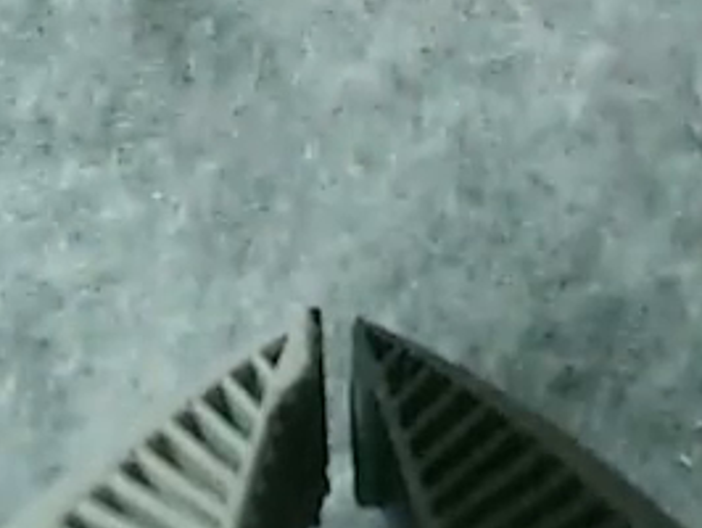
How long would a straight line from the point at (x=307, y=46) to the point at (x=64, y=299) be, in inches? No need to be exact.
Estimated: 2 in.
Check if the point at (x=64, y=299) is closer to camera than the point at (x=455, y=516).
No
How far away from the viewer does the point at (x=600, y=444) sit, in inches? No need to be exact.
Looks like 6 in.
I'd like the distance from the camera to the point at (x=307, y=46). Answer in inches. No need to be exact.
Around 6 in.
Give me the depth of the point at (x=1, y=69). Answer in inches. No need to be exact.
Estimated at 7 in.
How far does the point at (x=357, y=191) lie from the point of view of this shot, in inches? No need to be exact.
6 in, roughly.
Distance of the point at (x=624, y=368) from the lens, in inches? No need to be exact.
It's roughly 6 in from the lens.
